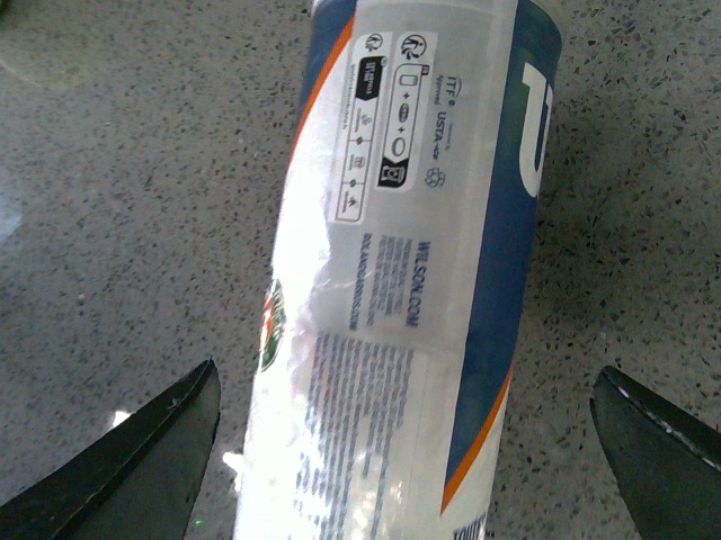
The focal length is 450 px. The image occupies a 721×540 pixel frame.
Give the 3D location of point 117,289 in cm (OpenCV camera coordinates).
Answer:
(-12.1, 0.7, 22.1)

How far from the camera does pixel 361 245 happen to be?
0.329ft

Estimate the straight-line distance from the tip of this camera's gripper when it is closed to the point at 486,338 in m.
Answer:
0.023

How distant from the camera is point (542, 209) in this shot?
0.158 m

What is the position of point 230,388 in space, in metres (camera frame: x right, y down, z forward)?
(-0.057, 0.050, 0.197)

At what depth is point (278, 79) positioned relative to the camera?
0.195m

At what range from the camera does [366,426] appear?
0.100 metres

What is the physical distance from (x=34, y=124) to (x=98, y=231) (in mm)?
80

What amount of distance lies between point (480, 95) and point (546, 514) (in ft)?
0.456

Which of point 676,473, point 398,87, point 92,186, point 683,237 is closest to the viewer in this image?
point 676,473

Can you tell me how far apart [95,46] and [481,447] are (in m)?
0.266

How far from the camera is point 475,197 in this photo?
99 mm

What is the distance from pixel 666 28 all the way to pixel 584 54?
0.025 meters

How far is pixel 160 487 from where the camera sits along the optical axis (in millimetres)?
77

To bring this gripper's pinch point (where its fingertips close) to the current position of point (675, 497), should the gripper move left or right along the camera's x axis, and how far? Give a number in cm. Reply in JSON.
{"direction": "right", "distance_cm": 4.6}

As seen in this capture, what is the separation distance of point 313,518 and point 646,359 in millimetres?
116

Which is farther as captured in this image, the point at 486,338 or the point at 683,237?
the point at 683,237

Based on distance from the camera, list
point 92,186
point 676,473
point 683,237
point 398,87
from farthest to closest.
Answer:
point 92,186, point 683,237, point 398,87, point 676,473

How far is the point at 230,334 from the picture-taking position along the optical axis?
198 millimetres

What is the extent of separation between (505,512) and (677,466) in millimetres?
97

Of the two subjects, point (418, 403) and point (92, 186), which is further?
point (92, 186)

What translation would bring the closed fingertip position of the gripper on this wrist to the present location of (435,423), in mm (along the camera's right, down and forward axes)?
(9, 11, 0)

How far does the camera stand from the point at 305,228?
0.356 feet

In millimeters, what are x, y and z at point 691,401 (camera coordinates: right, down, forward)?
(105, 40, 141)

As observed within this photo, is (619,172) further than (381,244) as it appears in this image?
Yes

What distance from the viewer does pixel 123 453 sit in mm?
69

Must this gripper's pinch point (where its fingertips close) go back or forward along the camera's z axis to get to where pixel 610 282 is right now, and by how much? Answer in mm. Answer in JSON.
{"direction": "forward", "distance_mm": 50}
